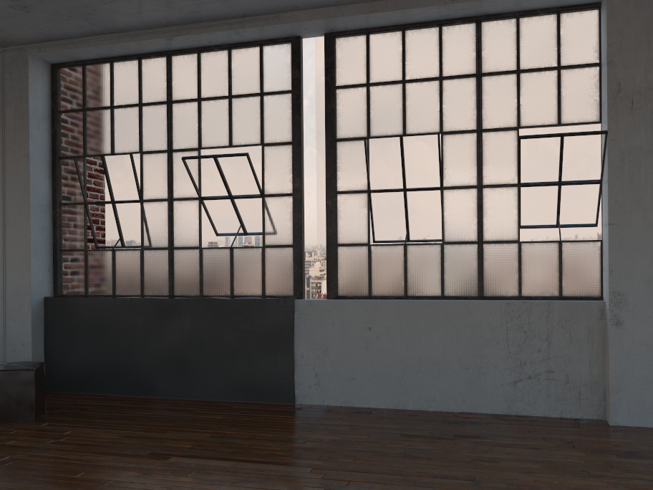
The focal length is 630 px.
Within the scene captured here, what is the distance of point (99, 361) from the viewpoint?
19.4 feet

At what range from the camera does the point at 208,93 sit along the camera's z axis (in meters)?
5.86

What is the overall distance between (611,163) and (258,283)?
302cm

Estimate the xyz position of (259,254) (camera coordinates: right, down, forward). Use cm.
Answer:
(-59, 9, 566)

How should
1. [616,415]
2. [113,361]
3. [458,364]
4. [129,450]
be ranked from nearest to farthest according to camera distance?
[129,450] → [616,415] → [458,364] → [113,361]

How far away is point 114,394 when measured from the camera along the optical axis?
586 cm

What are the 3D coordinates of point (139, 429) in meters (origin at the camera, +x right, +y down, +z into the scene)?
(-1.35, 1.33, 4.57)

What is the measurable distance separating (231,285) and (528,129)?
911 inches

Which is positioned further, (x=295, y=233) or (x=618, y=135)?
(x=295, y=233)

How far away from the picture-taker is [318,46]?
34.3m

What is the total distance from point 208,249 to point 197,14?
1997mm

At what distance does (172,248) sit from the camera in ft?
19.4

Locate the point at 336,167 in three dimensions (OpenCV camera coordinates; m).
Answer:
(0.08, -0.66, 5.47)

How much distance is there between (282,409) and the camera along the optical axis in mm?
5170

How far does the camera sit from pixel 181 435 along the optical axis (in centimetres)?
438

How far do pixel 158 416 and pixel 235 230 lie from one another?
189cm

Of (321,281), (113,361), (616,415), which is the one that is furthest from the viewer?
(321,281)

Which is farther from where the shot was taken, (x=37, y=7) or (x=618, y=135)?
(x=37, y=7)

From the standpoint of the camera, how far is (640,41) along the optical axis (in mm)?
4526

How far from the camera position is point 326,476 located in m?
3.46

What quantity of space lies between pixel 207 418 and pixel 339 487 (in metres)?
1.88

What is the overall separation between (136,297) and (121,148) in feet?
4.71

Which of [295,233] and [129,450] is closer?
[129,450]
